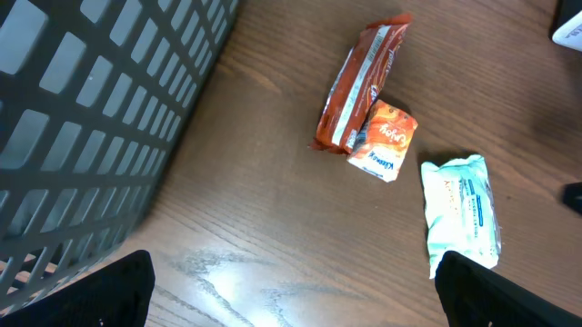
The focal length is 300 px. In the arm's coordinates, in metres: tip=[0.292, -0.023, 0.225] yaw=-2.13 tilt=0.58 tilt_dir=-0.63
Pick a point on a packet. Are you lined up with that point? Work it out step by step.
Packet: at (459, 210)
Where the gripper would land: (281, 219)
Gap right in the image ≈ 0.186 m
Gap up in the image ≈ 0.012 m
Image right, in the arm's axes = (cos(yaw), sin(yaw)) = (cos(-2.13), sin(-2.13)) = (-0.531, -0.848)
Image up, in the arm's axes = (-sin(yaw), cos(yaw)) = (0.848, -0.531)
Move = gap right × image right + gap up × image up = 0.186 × (-0.531, -0.848) + 0.012 × (0.848, -0.531) = (-0.089, -0.164) m
Target = tip + move = (0.292, -0.023) + (-0.089, -0.164) = (0.203, -0.187) m
Length of the move = √((-0.089)² + (-0.164)²) = 0.187 m
Lined up (within 0.02 m)? 0.187 ≥ 0.02, so no
